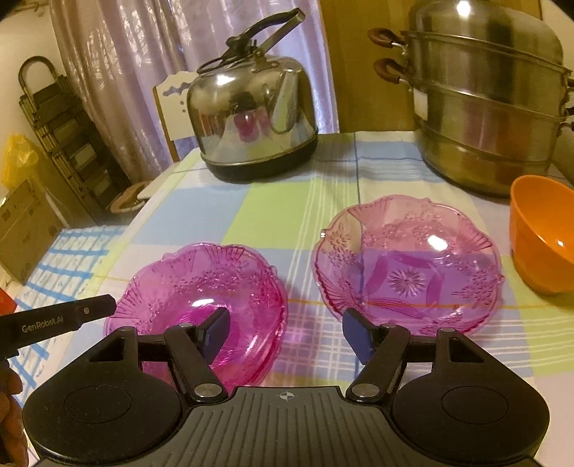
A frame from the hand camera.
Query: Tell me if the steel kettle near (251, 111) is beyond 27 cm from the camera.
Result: yes
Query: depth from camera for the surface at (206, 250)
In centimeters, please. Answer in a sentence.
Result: It's roughly 27.9 cm from the lens.
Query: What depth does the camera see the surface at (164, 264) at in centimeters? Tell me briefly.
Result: Maybe 27.5 cm.
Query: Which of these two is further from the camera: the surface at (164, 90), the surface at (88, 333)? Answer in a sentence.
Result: That would be the surface at (164, 90).
